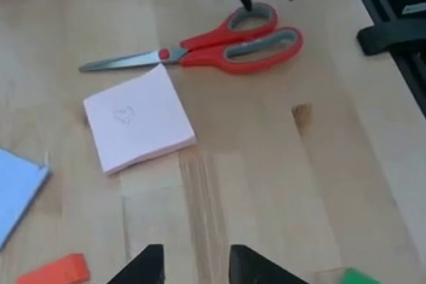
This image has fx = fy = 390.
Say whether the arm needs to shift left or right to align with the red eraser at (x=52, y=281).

left

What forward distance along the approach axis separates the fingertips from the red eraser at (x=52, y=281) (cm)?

13.5

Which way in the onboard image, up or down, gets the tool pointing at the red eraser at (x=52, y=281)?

down

